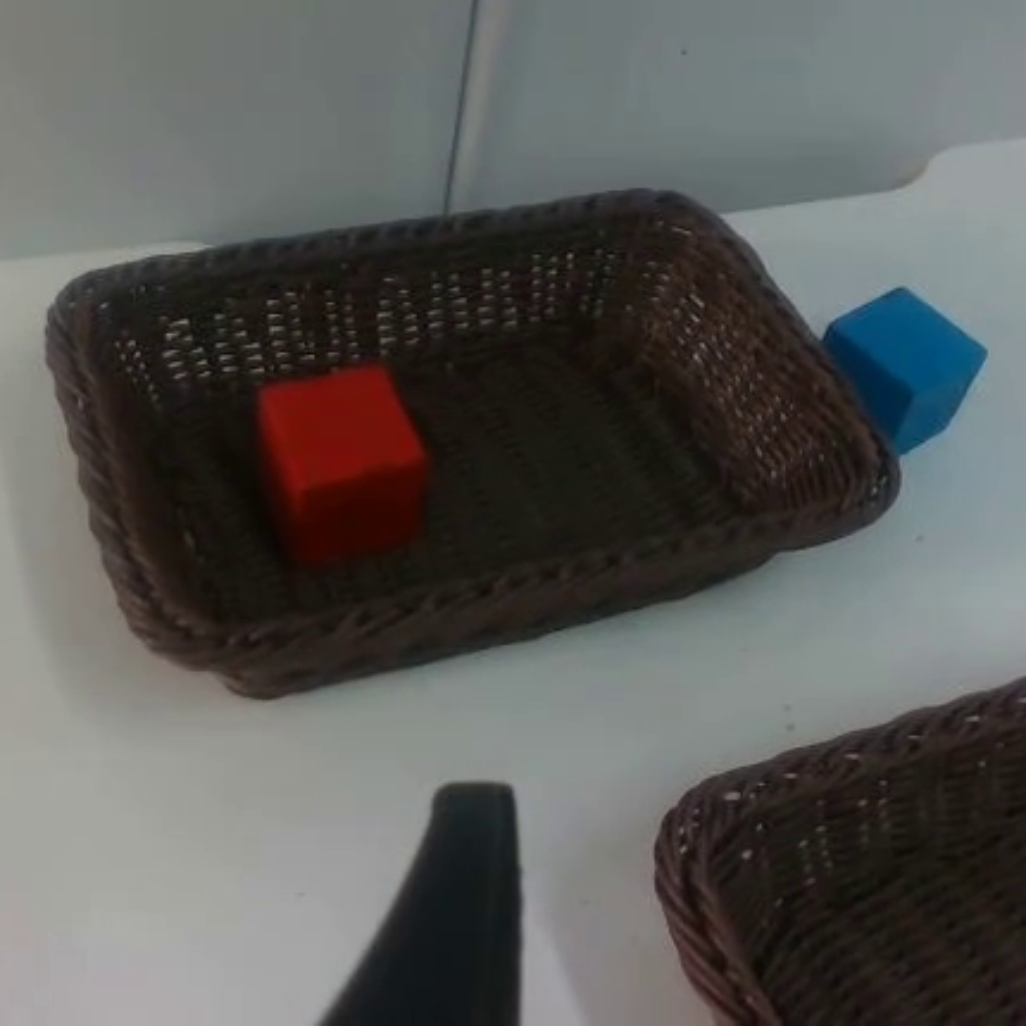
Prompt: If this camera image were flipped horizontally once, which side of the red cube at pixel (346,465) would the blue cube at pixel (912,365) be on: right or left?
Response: Left

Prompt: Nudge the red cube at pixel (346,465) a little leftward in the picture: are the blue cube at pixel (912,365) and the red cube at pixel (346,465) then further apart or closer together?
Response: Further apart

